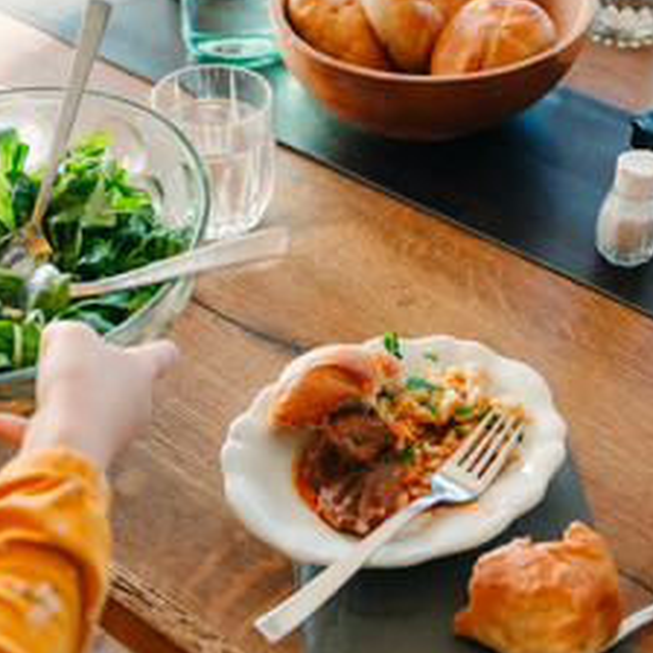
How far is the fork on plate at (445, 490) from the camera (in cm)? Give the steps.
Opposite edges: (271, 643), (522, 420)
Actual span ≈ 25.5 cm
Span in pixels = sqrt((522 - 271)^2 + (643 - 420)^2) = 336 px
Focal length ≈ 1070 px
Depth = focal length * actual span / span in pixels = 1070 * 25.5 / 336 = 81.2 cm
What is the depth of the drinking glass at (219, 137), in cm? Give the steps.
Opposite edges: (211, 65), (211, 241)
Actual span ≈ 19.0 cm
Span in pixels = 241 - 65 = 176 px
Depth = focal length * actual span / span in pixels = 1070 * 19.0 / 176 = 115.5 cm
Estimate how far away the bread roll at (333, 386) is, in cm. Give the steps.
Opposite edges: (268, 423), (394, 355)
Actual span ≈ 11.7 cm
Span in pixels = sqrt((394 - 268)^2 + (423 - 355)^2) = 143 px
Depth = focal length * actual span / span in pixels = 1070 * 11.7 / 143 = 87.5 cm
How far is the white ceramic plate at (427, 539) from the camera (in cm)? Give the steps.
Opposite edges: (233, 515), (554, 403)
Actual span ≈ 26.1 cm
Span in pixels = sqrt((554 - 233)^2 + (515 - 403)^2) = 340 px
Depth = focal length * actual span / span in pixels = 1070 * 26.1 / 340 = 82.1 cm
